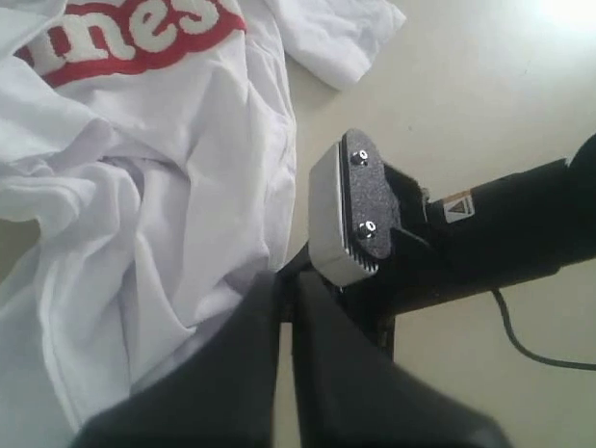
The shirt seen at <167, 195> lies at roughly 33.0 centimeters from the camera.
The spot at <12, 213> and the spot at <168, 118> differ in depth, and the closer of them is the spot at <12, 213>.
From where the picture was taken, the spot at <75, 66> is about 33.9 centimeters away.
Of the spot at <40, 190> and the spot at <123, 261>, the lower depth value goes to the spot at <40, 190>.
